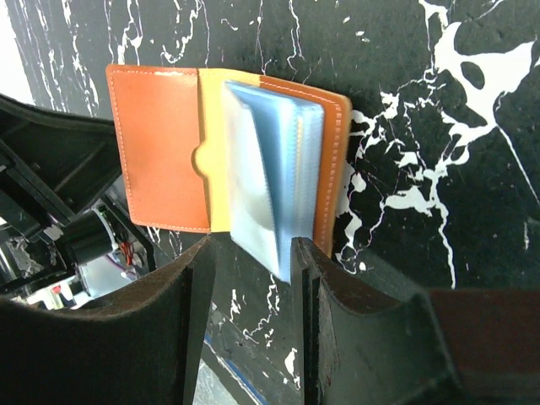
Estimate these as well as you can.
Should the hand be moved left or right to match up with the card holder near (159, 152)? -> Left
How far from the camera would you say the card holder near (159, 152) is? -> 200 mm
